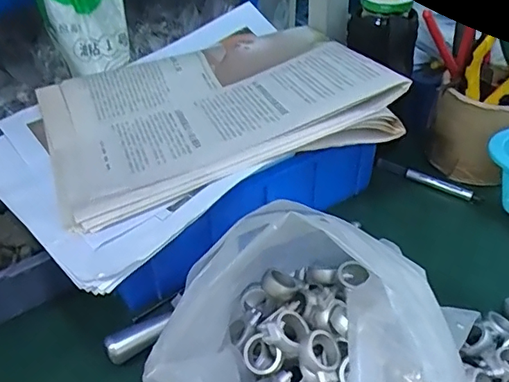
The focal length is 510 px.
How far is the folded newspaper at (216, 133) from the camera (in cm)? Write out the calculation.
Opposite edges: (52, 169), (410, 80)
Physical span across the view: about 31.6 cm
Span in pixels = sqrt((410 - 52)^2 + (169 - 80)^2) = 369 px
Depth = focal length * physical span / span in pixels = 510 * 31.6 / 369 = 43.7 cm
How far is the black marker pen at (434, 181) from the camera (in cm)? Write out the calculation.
Opposite edges: (377, 160), (480, 200)
Physical span across the view: about 11.4 cm
Span in pixels = sqrt((480 - 377)^2 + (200 - 160)^2) = 110 px
Depth = focal length * physical span / span in pixels = 510 * 11.4 / 110 = 52.9 cm
